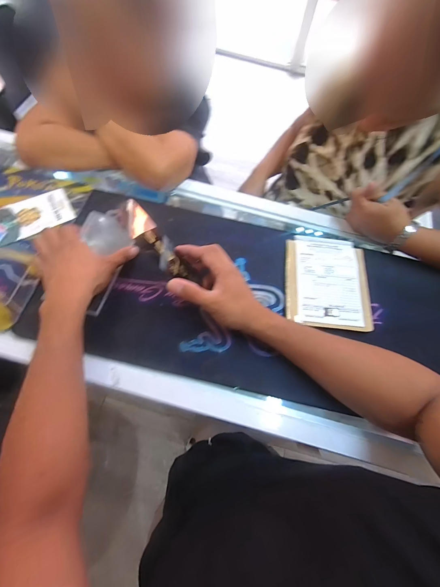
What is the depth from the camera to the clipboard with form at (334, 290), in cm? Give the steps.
Opposite edges: (327, 238), (327, 328)
Physical size parallel to the image plane ≈ 15.4 cm
Size in pixels = 328 - 238 = 90 px
Focal length ≈ 270 px
Depth = focal length * physical size / size in pixels = 270 * 15.4 / 90 = 46.2 cm
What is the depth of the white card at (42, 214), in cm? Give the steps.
Opposite edges: (0, 228), (71, 204)
Physical size parallel to the image plane ≈ 13.6 cm
Size in pixels = sqrt((71 - 0)^2 + (228 - 204)^2) = 75 px
Depth = focal length * physical size / size in pixels = 270 * 13.6 / 75 = 49.0 cm
